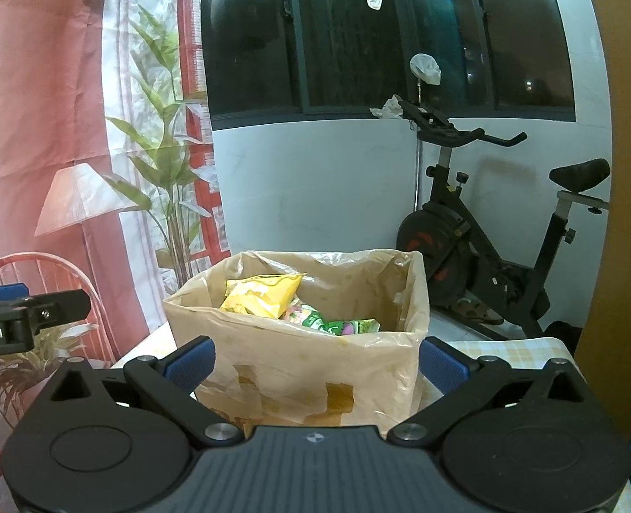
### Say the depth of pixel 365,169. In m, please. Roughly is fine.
Depth: 1.56 m.

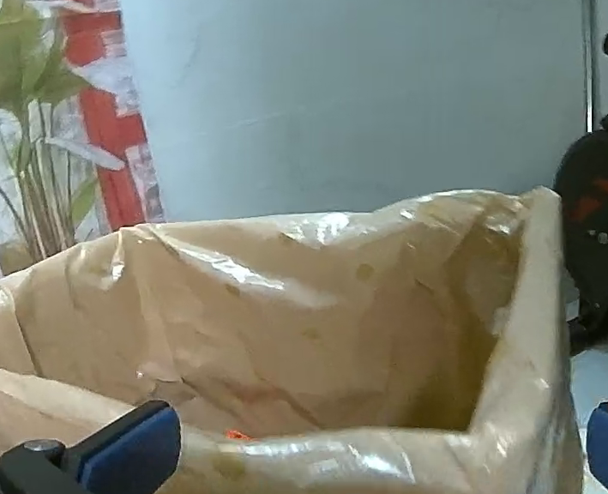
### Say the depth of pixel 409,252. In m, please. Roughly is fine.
Depth: 0.34 m.

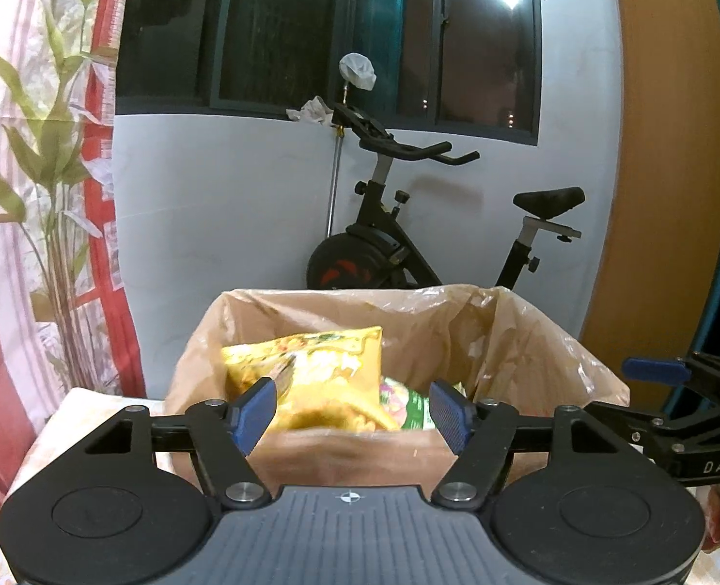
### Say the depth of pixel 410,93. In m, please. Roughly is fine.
Depth: 1.55 m.

